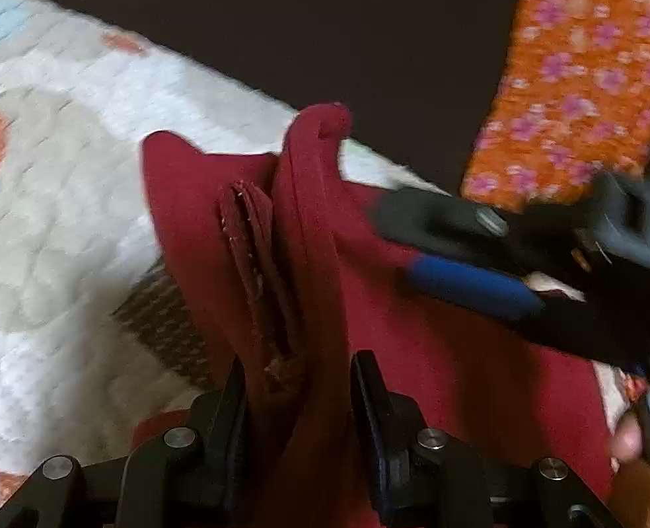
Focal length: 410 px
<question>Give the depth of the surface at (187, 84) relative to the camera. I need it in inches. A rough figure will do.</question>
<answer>That's 10 in.</answer>
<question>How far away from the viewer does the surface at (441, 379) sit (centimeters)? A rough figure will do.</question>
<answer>Depth: 17 cm.</answer>
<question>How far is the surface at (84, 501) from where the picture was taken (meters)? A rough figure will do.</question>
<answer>I'd say 0.06 m.</answer>
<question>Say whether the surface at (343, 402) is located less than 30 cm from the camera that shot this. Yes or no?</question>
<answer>Yes.</answer>
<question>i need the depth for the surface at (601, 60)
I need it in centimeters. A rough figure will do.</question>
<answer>Its depth is about 30 cm.</answer>
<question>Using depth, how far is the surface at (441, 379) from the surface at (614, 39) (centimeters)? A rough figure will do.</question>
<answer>Around 37 cm.</answer>
